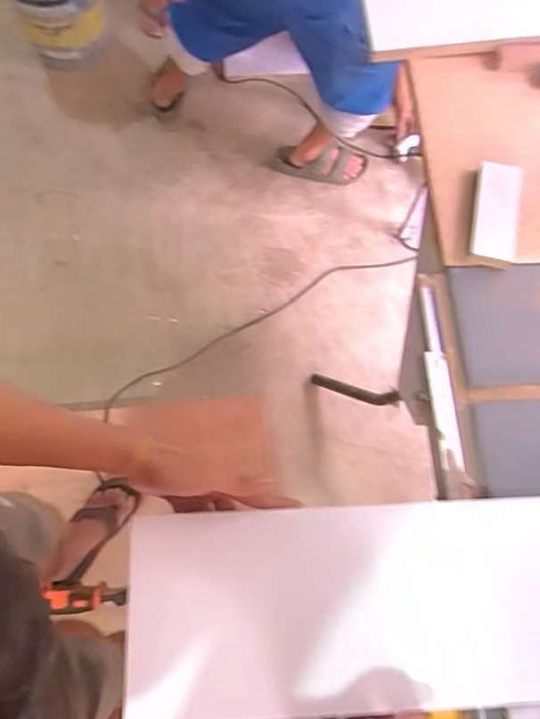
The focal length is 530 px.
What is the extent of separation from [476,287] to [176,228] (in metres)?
1.147

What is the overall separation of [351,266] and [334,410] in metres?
0.446

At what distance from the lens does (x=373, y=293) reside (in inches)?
61.17

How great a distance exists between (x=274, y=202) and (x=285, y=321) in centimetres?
40.0

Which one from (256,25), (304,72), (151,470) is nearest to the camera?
(151,470)

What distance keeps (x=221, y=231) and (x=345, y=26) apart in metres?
0.697

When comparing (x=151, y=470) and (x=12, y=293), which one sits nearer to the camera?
(x=151, y=470)

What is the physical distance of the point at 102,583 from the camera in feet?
3.977

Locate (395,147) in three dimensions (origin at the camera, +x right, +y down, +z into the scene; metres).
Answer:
(0.392, -0.665, 1.672)

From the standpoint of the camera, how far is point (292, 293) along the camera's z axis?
5.144 feet

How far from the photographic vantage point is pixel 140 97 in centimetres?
170.7

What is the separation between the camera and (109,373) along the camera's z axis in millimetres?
1482

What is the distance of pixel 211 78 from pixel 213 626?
5.712 feet

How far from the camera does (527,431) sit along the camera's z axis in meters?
0.598

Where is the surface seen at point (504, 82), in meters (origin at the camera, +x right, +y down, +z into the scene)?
(0.323, -0.382, 0.736)

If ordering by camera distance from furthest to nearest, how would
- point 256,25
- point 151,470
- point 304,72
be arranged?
1. point 304,72
2. point 256,25
3. point 151,470

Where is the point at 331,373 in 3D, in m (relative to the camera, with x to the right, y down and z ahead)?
(0.171, 0.039, 1.496)

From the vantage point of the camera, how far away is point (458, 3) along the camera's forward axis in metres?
0.827

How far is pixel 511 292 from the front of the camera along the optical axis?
2.105 ft

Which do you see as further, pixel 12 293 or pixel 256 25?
pixel 12 293

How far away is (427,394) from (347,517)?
188mm

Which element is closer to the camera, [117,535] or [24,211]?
[117,535]

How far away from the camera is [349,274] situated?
1587mm
